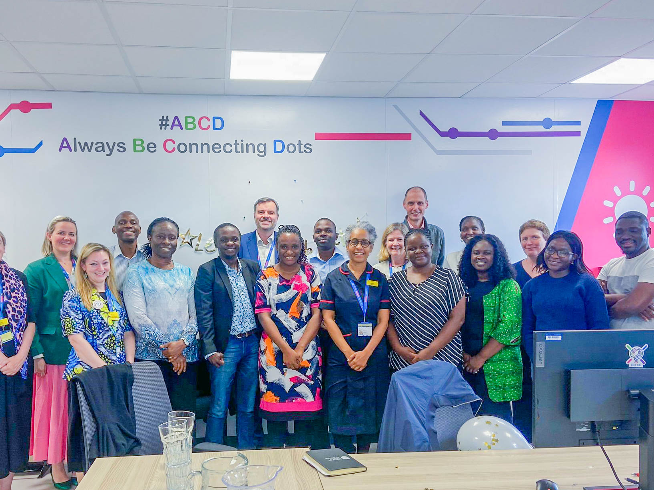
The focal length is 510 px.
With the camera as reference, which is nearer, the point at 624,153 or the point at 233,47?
the point at 233,47

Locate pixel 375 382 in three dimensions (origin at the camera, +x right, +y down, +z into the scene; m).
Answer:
(0.32, 0.89, 3.31)

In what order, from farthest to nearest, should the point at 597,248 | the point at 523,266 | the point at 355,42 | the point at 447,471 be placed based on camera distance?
1. the point at 597,248
2. the point at 523,266
3. the point at 355,42
4. the point at 447,471

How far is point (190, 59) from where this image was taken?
369 cm

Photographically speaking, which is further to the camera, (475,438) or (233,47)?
(233,47)

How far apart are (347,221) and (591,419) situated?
133 inches

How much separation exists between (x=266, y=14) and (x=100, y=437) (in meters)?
2.43

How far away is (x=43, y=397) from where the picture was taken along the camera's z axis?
363 centimetres

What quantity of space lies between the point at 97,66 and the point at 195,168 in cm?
113

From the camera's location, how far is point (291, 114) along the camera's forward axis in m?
4.66

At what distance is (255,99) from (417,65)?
58.8 inches

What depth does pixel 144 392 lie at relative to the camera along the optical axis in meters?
2.45

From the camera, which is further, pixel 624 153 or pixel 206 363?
pixel 624 153

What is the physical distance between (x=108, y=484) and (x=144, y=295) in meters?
1.88

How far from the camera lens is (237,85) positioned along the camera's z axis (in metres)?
4.29

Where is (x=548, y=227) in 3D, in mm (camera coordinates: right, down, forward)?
(2171, -169, 5027)

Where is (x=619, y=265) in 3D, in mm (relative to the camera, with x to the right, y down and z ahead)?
(2143, 152, 3769)

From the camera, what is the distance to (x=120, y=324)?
324 centimetres

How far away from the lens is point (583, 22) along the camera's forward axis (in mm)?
3268

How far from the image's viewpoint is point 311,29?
128 inches

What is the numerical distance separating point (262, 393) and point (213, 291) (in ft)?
2.59

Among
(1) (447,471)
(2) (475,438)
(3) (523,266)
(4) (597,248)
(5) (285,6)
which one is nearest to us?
(1) (447,471)

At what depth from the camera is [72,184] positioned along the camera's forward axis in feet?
14.4
